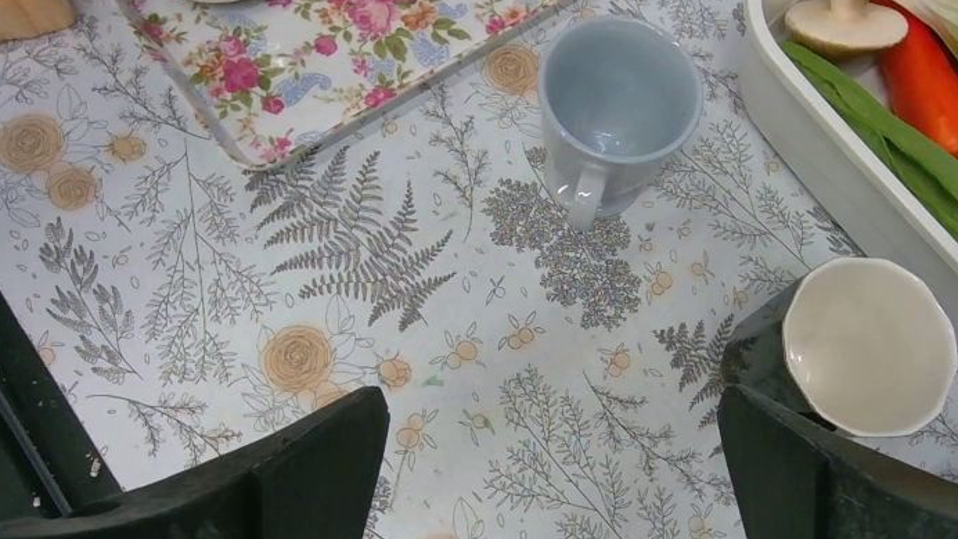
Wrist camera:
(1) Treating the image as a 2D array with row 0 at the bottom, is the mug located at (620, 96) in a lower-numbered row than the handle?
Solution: No.
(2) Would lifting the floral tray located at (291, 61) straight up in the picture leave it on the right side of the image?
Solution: No.
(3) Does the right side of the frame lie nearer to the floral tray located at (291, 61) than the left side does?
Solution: No.
